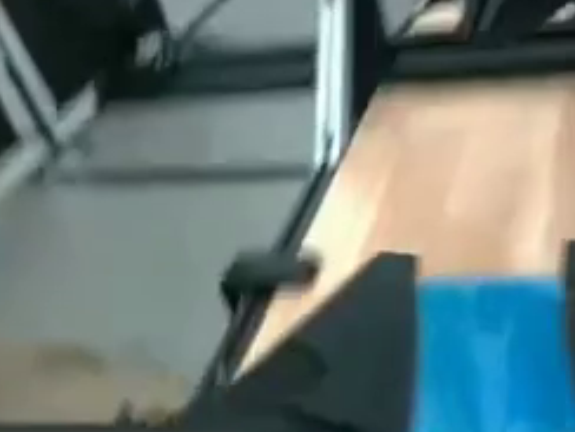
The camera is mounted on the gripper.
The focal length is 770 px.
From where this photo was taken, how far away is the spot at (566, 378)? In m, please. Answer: 0.345 m
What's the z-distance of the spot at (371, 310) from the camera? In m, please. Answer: 0.083 m
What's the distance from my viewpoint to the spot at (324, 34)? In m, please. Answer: 0.590 m
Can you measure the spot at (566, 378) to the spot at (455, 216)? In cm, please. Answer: 15.6 cm
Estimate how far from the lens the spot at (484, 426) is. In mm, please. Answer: 340 mm
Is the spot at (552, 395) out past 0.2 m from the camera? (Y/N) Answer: Y
